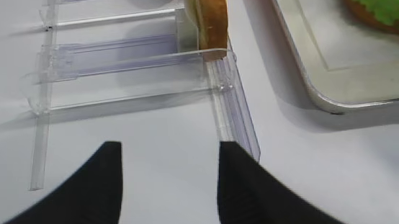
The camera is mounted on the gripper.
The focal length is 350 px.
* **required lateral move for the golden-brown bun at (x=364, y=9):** right
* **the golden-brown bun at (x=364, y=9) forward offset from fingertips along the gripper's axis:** 8.3 inches
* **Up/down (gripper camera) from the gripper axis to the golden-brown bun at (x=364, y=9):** up
